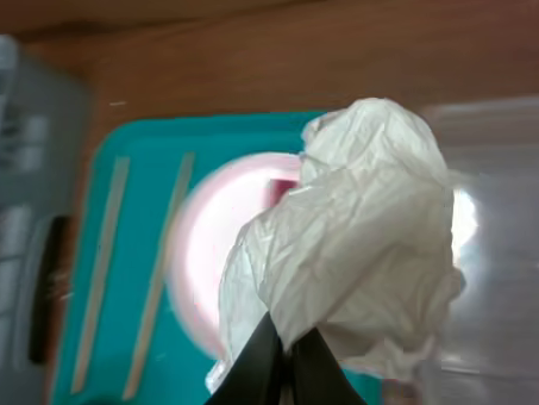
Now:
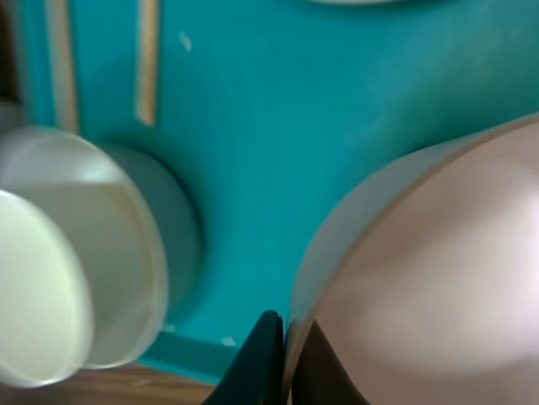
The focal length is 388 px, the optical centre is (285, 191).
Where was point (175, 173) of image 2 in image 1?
out of view
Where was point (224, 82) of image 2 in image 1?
[176, 384]
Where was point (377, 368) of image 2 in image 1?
out of view
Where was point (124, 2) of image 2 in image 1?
[130, 328]
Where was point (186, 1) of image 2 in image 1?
[163, 337]
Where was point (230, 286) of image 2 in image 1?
out of view
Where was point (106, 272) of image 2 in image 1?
out of view
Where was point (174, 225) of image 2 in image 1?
out of view
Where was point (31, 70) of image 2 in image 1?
[65, 351]
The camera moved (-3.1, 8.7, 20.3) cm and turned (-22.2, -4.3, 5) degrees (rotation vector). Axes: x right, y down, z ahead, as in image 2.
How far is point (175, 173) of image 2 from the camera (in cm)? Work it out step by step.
Same point in image 1: out of view, so can't triangulate
Depth ≈ 20.2 cm
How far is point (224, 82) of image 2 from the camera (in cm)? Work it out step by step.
Same point in image 1: (176, 384)
Lens distortion: small
With the camera's turn undone = (176, 384) rotated by (22.2, 4.3, -5) degrees = (226, 225)
Parallax in y = 225 - 82 = 143 px
Pixels from centre = 225 - 191 = 34 px
Depth = (focal length * move down - pixels from centre * move ahead) / parallax = (388 * 8.7 - 34 * 20.3) / 143 = (3375.6 - 690.2) / 143 = 2685.4 / 143 = 18.8 cm
